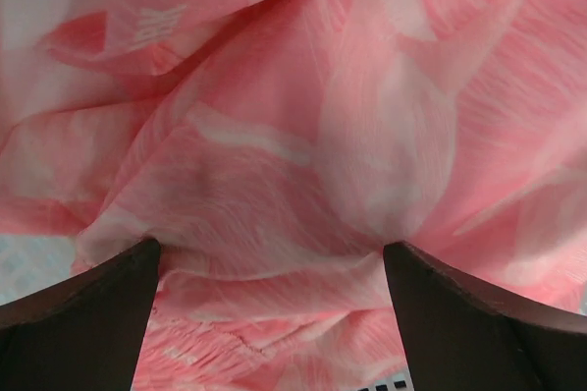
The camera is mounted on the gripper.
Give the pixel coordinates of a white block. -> no white block in this image
Locate the pink fabric with one point. -> 283,160
